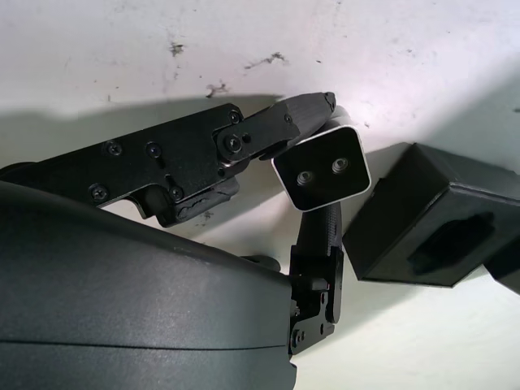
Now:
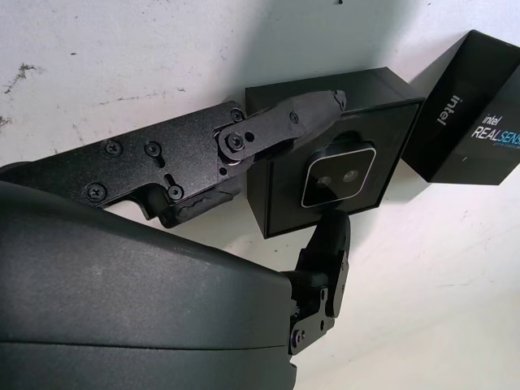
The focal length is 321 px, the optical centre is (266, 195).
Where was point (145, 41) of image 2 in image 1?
[374, 76]
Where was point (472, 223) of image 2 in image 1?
[473, 326]
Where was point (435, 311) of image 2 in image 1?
out of view
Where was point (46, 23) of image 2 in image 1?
[321, 30]
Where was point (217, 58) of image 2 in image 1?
[409, 113]
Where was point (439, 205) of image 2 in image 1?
[462, 300]
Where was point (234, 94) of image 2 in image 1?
[398, 146]
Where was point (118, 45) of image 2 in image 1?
[354, 70]
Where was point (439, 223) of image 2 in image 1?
[452, 316]
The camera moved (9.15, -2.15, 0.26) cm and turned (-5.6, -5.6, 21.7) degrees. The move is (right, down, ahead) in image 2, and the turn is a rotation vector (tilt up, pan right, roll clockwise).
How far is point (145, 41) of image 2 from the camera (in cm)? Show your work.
Same point in image 1: (374, 76)
Lens distortion: small
Corrected for the turn = (374, 76) rotated by (5.6, 5.6, -21.7) degrees = (353, -6)
Disparity in x = 353 - 145 = 208 px
Pixels from centre = 353 - 266 = 87 px
Depth = (focal length · move right - pixels from centre · move ahead) / disparity = (321 · 9.15 - 87 · 0.26) / 208 = (2937.15 - 22.62) / 208 = 2914.53 / 208 = 14.0 cm
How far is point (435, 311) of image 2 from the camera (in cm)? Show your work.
Same point in image 1: out of view, so can't triangulate
Depth by eye ≈ 58.4 cm
